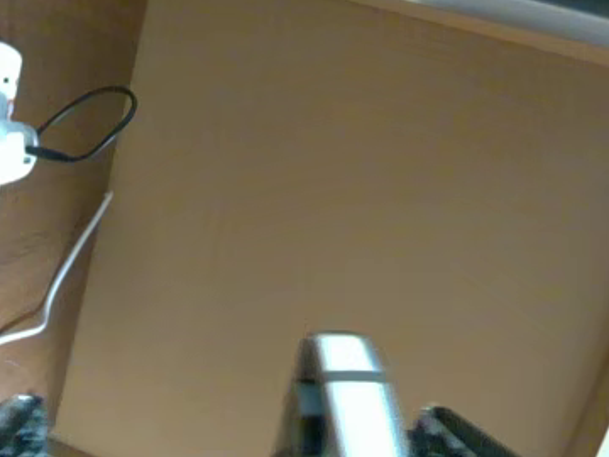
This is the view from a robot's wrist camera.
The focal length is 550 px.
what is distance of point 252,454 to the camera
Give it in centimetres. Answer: Approximately 86.6 cm.
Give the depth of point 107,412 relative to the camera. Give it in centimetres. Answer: Approximately 87.6 cm.
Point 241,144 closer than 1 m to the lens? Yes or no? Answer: Yes.
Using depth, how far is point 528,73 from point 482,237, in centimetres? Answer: Approximately 22.5 cm.
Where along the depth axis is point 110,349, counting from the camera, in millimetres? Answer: Approximately 859 mm.
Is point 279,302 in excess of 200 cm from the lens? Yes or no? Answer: No.
